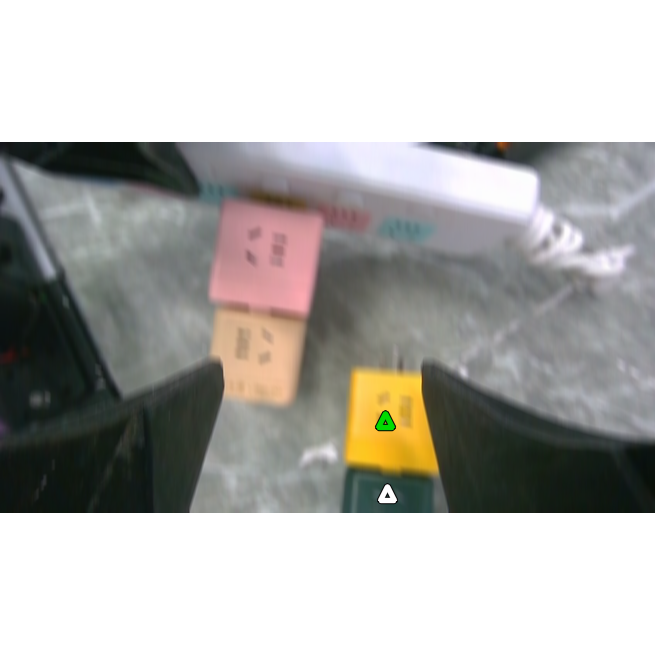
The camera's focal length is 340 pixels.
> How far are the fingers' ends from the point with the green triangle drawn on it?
That's about 8.1 centimeters.
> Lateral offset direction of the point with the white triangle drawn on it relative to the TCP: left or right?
Right.
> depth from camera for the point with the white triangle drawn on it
20.6 centimeters from the camera.
